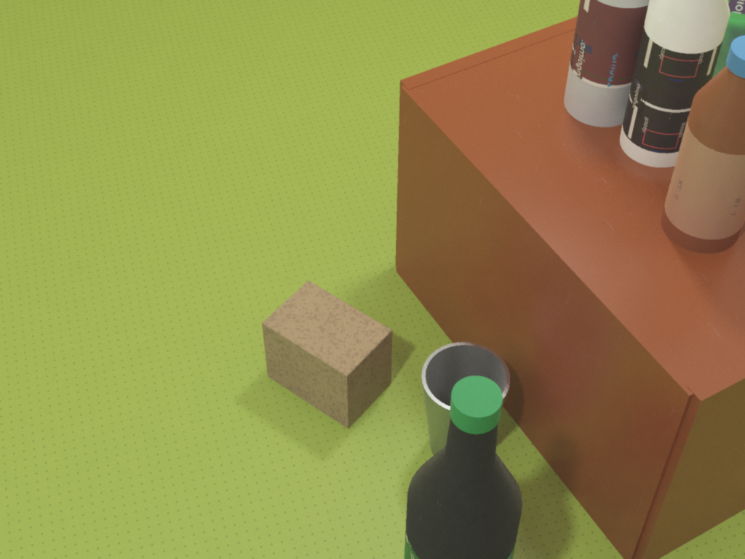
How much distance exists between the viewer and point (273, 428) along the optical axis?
1007 millimetres

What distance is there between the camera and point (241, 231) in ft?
3.84

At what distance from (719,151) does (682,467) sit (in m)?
0.23

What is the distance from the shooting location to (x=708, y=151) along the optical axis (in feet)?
2.51

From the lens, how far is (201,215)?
1186mm

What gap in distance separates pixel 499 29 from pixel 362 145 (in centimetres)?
27.5

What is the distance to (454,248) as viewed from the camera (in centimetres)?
98.7

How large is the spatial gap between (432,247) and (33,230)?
43.0cm

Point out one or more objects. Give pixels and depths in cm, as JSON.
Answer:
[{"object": "box", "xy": [328, 353], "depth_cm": 96.3}]

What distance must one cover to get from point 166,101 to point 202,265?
26.7cm

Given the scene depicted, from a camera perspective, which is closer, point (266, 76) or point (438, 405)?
point (438, 405)

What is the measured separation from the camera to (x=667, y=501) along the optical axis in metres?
0.84

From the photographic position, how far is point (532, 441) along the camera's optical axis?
3.264ft

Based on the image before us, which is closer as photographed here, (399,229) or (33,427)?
(33,427)

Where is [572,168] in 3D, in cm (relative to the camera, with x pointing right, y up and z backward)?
(15.8, 8.8, -89.2)

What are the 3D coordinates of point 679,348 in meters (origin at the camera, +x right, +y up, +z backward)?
(0.209, -0.047, -0.771)

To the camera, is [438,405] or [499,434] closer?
[438,405]

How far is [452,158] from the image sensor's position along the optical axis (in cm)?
92.4
